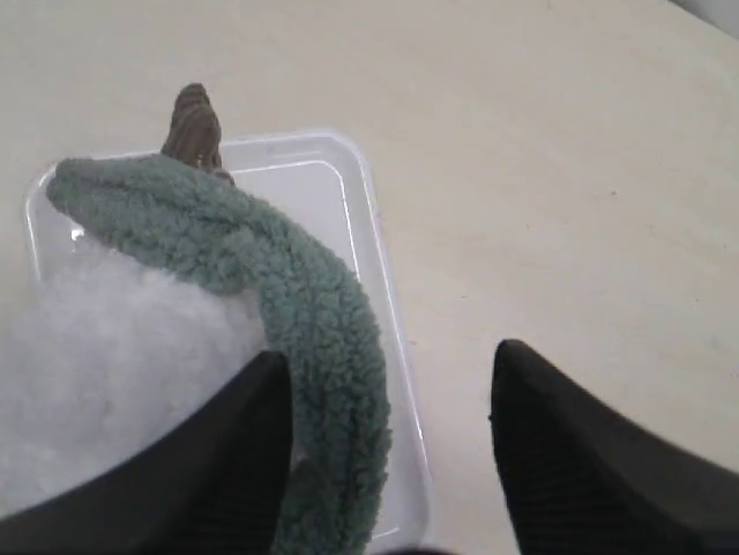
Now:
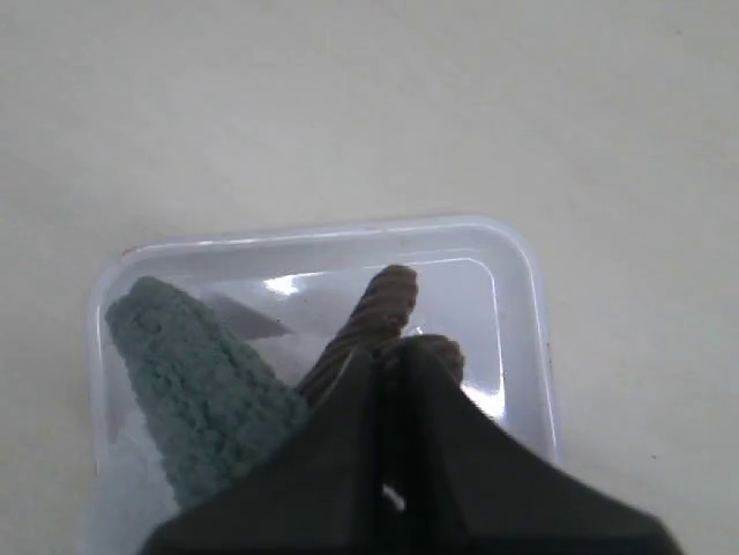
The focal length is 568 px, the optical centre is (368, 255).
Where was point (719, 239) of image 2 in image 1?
[490, 140]
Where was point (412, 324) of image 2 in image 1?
[281, 208]
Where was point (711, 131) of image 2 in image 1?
[478, 68]
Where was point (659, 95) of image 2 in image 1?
[441, 44]
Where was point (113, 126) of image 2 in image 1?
[36, 72]
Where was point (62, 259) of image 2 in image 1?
out of view
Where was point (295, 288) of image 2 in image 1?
hidden
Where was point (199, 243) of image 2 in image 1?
[111, 154]
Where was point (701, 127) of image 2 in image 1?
[471, 66]
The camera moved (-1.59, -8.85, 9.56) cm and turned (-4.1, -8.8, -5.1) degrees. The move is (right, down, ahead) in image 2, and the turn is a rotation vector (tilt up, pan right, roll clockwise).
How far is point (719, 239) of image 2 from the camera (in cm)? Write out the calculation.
Same point in image 1: (490, 140)
Lens distortion: small
Corrected for the turn = (490, 140) rotated by (4.1, 8.8, 5.1) degrees = (601, 106)
Shift in y = 106 - 239 = -133 px
Pixels from centre = 106 - 255 = -149 px
Depth = (focal length * move down - pixels from centre * move ahead) / shift = (568 * (-8.85) - (-149) * 9.56) / (-133) = (-5026.8 - (-1424.44)) / (-133) = -3602.36 / (-133) = 27.1 cm
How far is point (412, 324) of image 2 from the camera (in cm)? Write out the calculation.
Same point in image 1: (281, 208)
Lens distortion: small
Corrected for the turn = (281, 208) rotated by (4.1, 8.8, 5.1) degrees = (375, 164)
Shift in y = 164 - 324 = -160 px
Pixels from centre = 164 - 255 = -91 px
Depth = (focal length * move down - pixels from centre * move ahead) / shift = (568 * (-8.85) - (-91) * 9.56) / (-160) = (-5026.8 - (-869.96)) / (-160) = -4156.84 / (-160) = 26.0 cm
